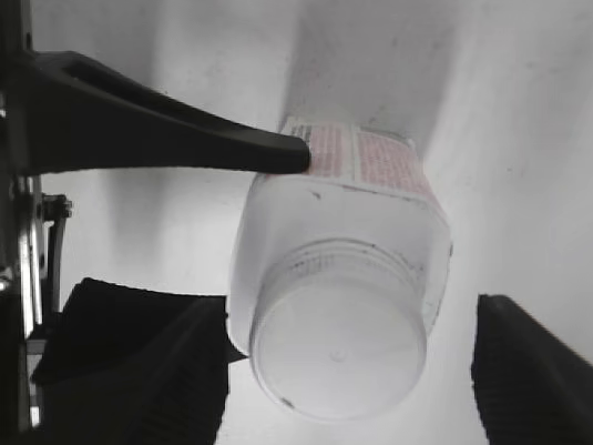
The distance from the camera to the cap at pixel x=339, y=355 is 12 centimeters.
